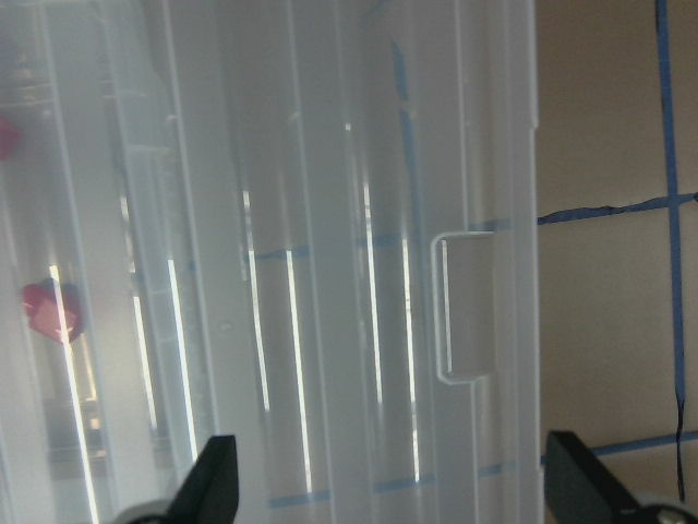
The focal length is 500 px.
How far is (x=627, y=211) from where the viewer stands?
47.3 cm

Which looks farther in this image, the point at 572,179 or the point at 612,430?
the point at 612,430

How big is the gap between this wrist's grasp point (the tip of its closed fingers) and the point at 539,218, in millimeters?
361

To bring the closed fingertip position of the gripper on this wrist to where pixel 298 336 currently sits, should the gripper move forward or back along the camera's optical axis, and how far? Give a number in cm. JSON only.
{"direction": "forward", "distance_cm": 30.8}

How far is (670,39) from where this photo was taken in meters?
0.45

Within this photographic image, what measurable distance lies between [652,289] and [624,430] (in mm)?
145

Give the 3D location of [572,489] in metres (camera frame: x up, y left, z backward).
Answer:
(-0.059, -0.055, -0.128)

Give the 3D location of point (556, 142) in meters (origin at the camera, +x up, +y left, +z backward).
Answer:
(0.106, -0.183, -0.459)

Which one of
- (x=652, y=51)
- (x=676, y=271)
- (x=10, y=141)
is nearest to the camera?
(x=10, y=141)

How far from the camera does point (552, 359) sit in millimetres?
489

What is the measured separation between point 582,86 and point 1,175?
512mm

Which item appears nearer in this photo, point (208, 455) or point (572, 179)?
point (208, 455)

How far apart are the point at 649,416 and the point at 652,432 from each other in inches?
0.73

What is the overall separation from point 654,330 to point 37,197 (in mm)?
581

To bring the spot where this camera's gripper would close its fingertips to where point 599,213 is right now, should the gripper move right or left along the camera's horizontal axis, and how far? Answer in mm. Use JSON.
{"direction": "right", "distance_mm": 217}

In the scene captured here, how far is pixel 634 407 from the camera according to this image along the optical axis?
50.2cm

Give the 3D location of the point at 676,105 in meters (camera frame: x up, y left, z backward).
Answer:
(0.141, -0.296, -0.462)

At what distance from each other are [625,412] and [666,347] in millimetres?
76

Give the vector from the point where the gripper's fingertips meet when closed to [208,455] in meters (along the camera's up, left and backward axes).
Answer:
(0.009, 0.049, 0.029)

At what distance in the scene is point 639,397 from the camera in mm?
501

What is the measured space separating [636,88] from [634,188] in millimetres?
90

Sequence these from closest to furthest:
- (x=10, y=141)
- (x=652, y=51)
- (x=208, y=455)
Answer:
(x=208, y=455) < (x=10, y=141) < (x=652, y=51)

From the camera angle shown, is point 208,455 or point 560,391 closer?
point 208,455

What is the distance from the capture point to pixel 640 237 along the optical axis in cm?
47.8

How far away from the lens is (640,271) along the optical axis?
1.582 ft

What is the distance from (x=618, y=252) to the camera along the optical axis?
478 millimetres

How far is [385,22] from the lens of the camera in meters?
0.43
